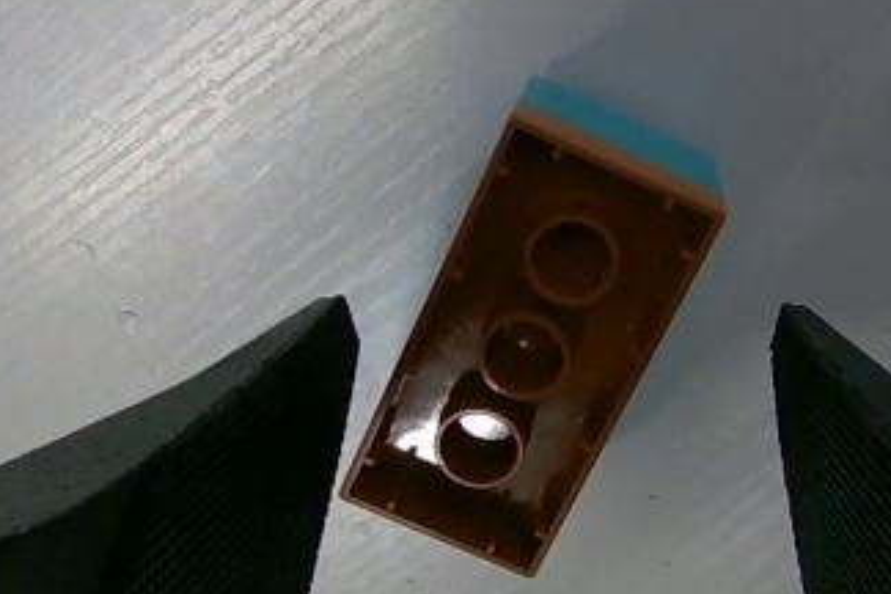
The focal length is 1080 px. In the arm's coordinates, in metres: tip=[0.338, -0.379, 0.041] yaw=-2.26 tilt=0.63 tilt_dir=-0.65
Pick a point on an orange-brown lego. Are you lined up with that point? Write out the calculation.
Orange-brown lego: pixel (584, 240)
Going straight down, the gripper lands at: (558, 318)
Offset right in the image: about 0.004 m
Offset up in the image: about 0.012 m
Image right, in the arm's axes = (cos(yaw), sin(yaw)) = (cos(-2.26), sin(-2.26)) = (-0.636, -0.772)
Image up, in the arm's axes = (-sin(yaw), cos(yaw)) = (0.772, -0.636)
Move = offset right * image right + offset up * image up = 0.004 * (-0.636, -0.772) + 0.012 * (0.772, -0.636) = (0.007, -0.011) m
New position = tip + move = (0.338, -0.379) + (0.007, -0.011) = (0.345, -0.390) m
Length of the move = sqrt(0.007^2 + (-0.011)^2) = 0.013 m
Lined up (within 0.02 m)? 0.013 < 0.02, so yes
